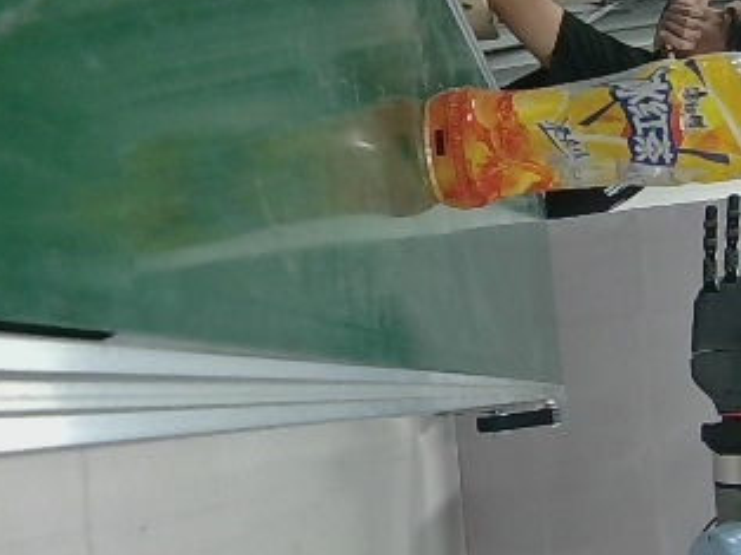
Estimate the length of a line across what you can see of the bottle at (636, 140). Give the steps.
Real size ≈ 6.0 cm
Opposite edges: (629, 71), (641, 181)
Apparent size = √((641 - 629)² + (181 - 71)²) = 111 px
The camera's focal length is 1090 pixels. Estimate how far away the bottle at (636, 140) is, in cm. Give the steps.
Depth = focal length · real size / apparent size = 1090 · 6.0 / 111 = 58.9 cm
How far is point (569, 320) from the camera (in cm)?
169.9
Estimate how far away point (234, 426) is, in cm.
27.1
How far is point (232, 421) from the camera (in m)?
0.269
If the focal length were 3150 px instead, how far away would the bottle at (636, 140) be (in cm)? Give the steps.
Depth = focal length · real size / apparent size = 3150 · 6.0 / 111 = 170.3 cm
